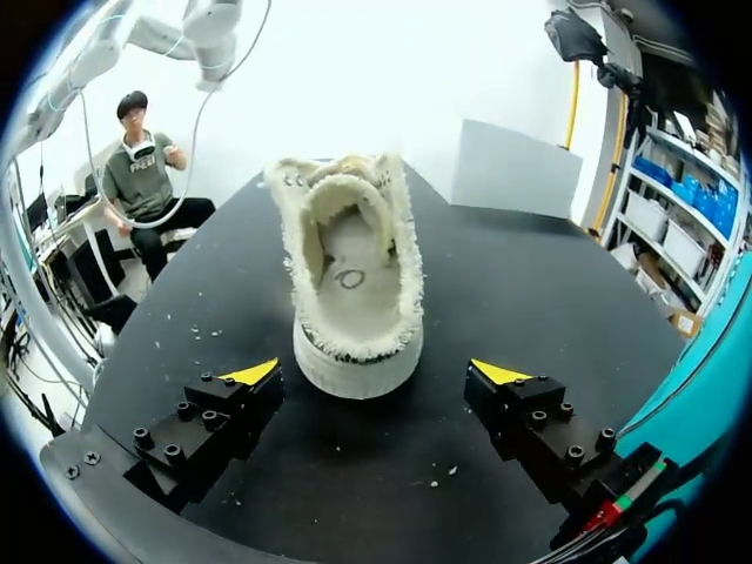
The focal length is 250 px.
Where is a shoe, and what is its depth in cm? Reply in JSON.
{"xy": [356, 358], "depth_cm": 9.8}
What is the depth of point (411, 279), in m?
0.13
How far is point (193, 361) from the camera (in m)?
0.13
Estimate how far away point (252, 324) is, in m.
0.16
